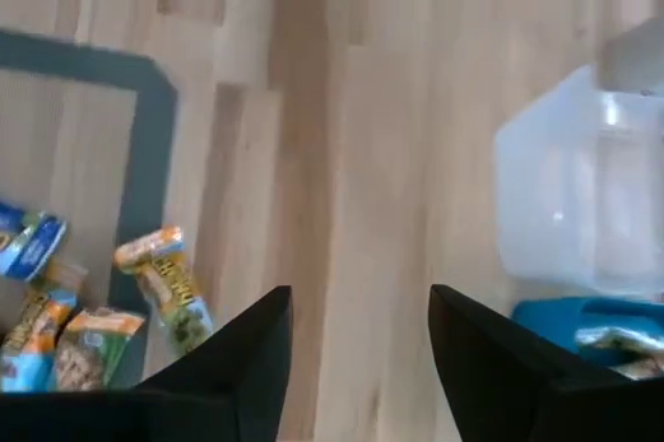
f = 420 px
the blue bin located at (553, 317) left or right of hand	Right
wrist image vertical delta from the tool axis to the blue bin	0.092 m down
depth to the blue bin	0.267 m
